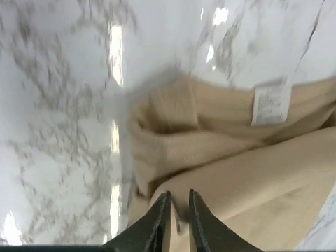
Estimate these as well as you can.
Figure out the distance from the fingertips to the tan t-shirt near x=269, y=181. Reply in plain English.
The tan t-shirt near x=269, y=181 sits 0.072m from the gripper's fingertips.

